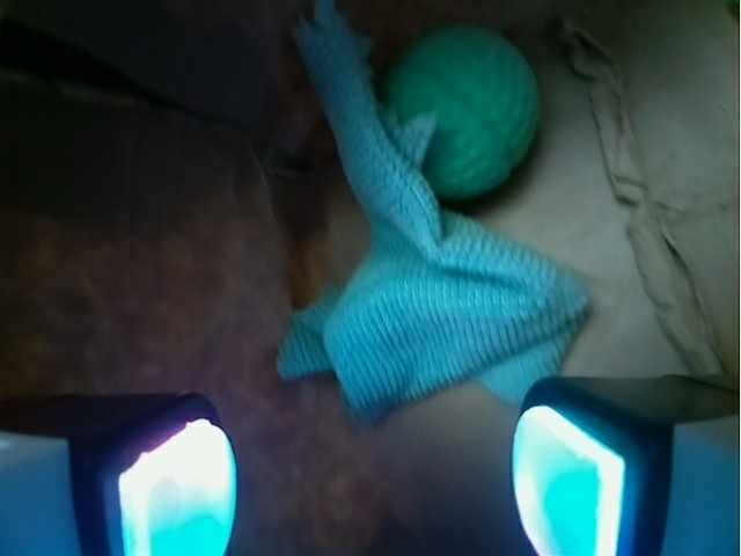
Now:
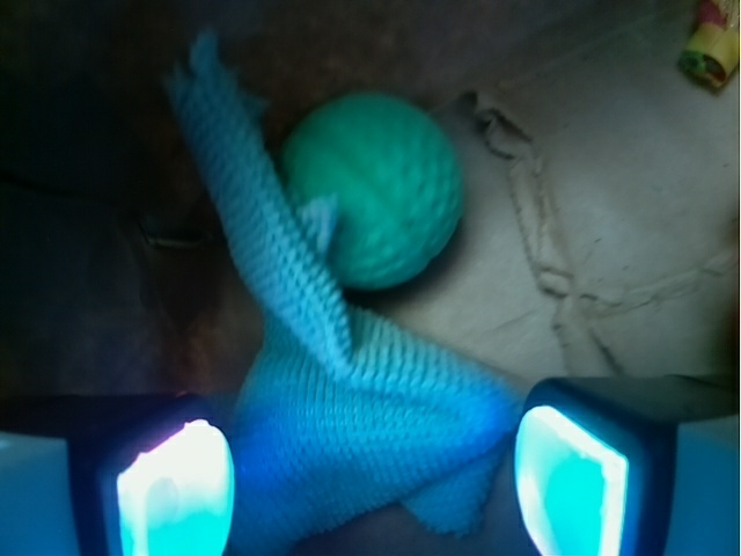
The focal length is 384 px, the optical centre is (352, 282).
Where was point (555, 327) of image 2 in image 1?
[628, 231]
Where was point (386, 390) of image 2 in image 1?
[477, 273]
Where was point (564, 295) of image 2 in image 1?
[638, 204]
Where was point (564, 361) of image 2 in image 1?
[635, 264]
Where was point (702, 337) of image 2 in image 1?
out of view
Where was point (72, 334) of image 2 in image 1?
[227, 235]
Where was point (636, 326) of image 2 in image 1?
[702, 231]
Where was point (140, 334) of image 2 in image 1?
[273, 240]
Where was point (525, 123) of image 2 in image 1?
[607, 48]
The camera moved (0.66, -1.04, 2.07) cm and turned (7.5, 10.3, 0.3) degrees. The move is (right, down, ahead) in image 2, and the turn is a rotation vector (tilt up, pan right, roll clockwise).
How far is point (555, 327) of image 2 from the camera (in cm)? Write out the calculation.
Same point in image 1: (628, 231)
Lens distortion: too large to triangulate
Depth by eye ≈ 8.7 cm
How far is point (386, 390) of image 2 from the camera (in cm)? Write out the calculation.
Same point in image 1: (477, 273)
Lens distortion: small
Without the rotation = (477, 273) rotated by (-7.5, -10.3, -0.3) degrees = (405, 322)
Parallax in y = 322 - 390 = -68 px
Pixels from centre = 322 - 282 = 40 px
Depth = (focal length · move down - pixels from centre · move ahead) / parallax = (384 · (-1.04) - 40 · 2.07) / (-68) = (-399.36 - 82.8) / (-68) = -482.16 / (-68) = 7.1 cm
